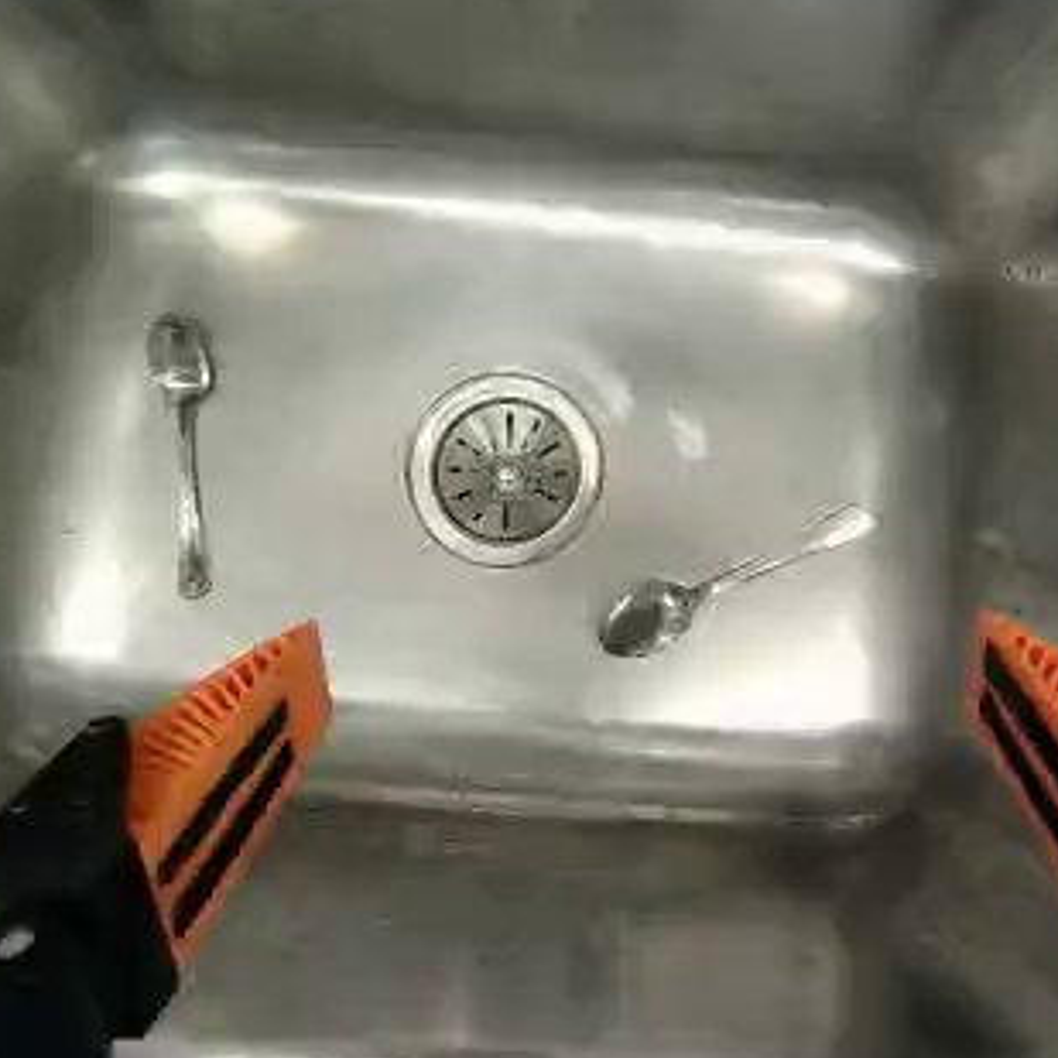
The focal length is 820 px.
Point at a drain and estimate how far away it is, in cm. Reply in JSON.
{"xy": [508, 460], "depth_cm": 48.9}
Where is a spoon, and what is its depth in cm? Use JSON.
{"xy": [652, 614], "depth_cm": 47.7}
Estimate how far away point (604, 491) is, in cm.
48.8
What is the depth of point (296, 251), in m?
0.48
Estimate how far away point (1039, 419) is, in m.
0.39
